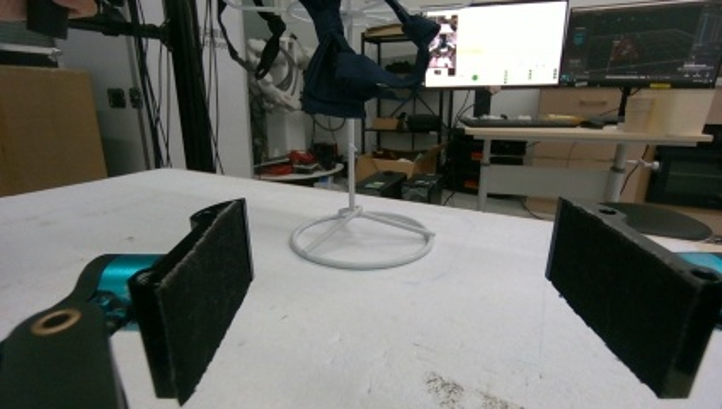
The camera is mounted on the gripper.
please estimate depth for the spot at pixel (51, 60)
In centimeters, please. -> 182cm
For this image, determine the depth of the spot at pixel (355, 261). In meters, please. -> 0.31m
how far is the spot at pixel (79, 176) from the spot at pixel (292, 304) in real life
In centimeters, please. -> 205cm
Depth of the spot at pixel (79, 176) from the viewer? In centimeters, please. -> 180cm
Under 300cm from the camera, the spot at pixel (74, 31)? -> yes
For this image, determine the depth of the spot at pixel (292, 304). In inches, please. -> 10in
